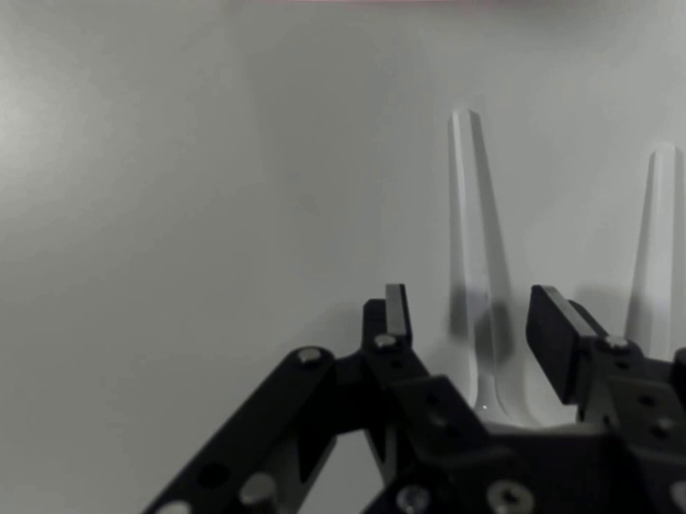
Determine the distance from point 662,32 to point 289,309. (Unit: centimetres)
16.4
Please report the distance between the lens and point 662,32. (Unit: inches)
6.2
